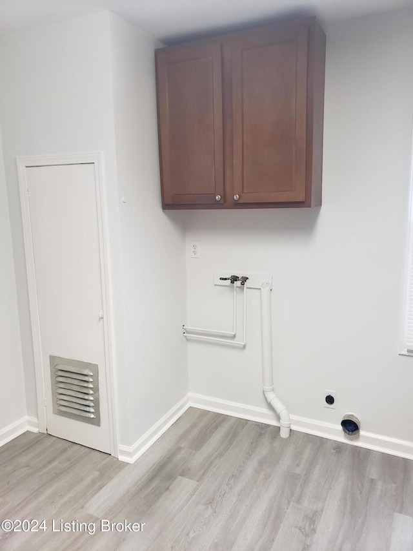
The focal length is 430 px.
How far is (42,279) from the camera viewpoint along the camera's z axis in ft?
8.75

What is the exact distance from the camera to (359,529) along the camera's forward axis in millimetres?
2023

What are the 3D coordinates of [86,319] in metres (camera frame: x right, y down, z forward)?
(-0.72, 0.26, 2.55)

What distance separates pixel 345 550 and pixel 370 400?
917 mm

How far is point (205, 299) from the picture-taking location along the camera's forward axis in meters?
3.03

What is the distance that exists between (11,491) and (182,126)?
7.33ft

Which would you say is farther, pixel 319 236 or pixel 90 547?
pixel 319 236

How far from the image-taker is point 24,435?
2.87 m

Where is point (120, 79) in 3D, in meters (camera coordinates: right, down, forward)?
(-0.45, -1.04, 2.27)

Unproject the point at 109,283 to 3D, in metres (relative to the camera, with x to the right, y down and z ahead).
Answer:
(-0.55, 0.04, 2.42)

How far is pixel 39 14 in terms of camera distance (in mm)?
2170

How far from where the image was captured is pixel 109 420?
8.49 ft

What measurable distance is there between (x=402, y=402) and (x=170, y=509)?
4.73 ft

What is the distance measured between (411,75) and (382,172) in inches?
19.7

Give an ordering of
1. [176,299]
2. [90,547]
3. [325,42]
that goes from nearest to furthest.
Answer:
[90,547] → [325,42] → [176,299]

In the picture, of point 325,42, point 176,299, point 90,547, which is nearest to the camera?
point 90,547

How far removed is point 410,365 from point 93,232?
195 centimetres

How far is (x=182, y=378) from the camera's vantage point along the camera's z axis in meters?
3.13

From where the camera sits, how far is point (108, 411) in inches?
102

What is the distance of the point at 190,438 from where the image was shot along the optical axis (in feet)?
9.16

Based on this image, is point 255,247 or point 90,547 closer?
point 90,547

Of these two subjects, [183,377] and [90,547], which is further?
[183,377]

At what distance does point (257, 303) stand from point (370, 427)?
102cm
